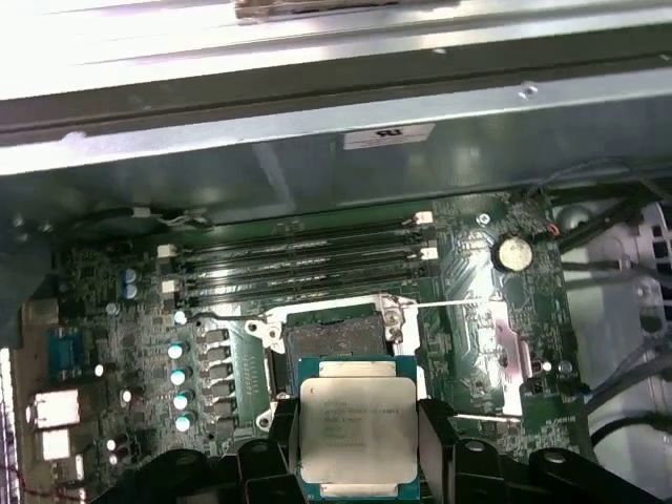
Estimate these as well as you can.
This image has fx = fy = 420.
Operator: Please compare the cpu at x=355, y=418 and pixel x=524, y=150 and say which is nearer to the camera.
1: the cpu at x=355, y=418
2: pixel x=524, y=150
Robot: 1: the cpu at x=355, y=418
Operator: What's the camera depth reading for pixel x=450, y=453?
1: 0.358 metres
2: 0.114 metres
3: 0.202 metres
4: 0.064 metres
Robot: 2: 0.114 metres
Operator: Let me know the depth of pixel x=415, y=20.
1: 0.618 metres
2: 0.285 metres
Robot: 2: 0.285 metres
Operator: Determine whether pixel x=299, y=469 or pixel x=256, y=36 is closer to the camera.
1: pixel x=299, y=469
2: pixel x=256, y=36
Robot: 1: pixel x=299, y=469
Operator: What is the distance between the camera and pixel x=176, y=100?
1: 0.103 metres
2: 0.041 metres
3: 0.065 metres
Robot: 1: 0.103 metres
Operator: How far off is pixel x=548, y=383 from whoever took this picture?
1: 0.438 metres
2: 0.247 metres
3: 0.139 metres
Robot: 2: 0.247 metres
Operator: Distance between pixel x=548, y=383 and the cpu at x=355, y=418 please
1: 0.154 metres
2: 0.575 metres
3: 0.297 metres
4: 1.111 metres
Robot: 1: 0.154 metres
